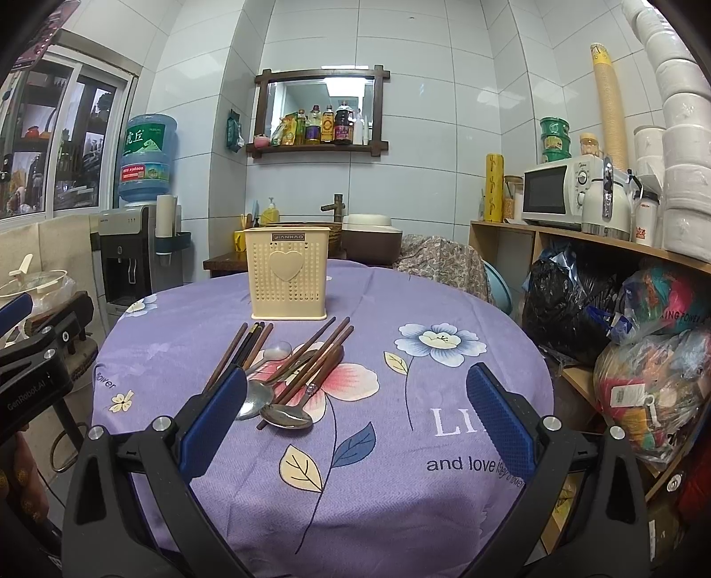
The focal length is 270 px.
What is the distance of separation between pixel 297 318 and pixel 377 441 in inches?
11.57

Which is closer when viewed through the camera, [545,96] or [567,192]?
[567,192]

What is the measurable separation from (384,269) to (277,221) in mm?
814

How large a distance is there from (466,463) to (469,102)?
173.7 centimetres

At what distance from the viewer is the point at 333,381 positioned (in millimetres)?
297

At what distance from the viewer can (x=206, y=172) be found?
1003 mm

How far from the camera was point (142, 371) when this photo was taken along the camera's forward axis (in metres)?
0.255

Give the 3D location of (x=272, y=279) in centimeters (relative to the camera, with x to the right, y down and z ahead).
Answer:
(-13.8, -1.3, 44.2)

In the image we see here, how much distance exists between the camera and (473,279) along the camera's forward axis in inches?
40.49

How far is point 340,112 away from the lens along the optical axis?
1204 millimetres

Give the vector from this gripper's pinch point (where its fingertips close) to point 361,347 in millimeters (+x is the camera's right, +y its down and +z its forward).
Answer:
(7, 47, 252)

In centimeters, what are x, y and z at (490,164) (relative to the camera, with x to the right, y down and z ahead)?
(67.9, -61.9, 116.2)

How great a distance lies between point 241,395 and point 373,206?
1.422 metres

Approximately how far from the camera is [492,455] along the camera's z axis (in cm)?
17.8

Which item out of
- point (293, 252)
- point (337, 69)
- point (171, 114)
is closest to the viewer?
point (293, 252)

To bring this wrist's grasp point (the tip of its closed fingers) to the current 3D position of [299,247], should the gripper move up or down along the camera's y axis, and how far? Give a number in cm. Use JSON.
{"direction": "up", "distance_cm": 10.0}

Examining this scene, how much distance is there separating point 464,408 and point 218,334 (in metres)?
0.358

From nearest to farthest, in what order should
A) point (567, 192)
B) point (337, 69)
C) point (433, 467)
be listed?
point (433, 467), point (567, 192), point (337, 69)

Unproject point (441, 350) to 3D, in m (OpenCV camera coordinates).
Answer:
(0.123, 0.090, 0.373)

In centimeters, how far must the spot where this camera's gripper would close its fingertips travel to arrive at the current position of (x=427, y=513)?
12.9

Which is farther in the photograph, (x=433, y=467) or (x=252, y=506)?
(x=433, y=467)

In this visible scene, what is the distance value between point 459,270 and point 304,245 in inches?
30.24

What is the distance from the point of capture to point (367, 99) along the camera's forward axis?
1277 mm

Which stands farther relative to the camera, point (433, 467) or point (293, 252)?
point (293, 252)

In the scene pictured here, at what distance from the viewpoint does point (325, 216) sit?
144.3 cm

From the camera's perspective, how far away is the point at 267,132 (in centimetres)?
133.8

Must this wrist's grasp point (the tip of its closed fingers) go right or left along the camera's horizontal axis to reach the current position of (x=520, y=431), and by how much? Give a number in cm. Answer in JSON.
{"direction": "right", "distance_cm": 4.8}
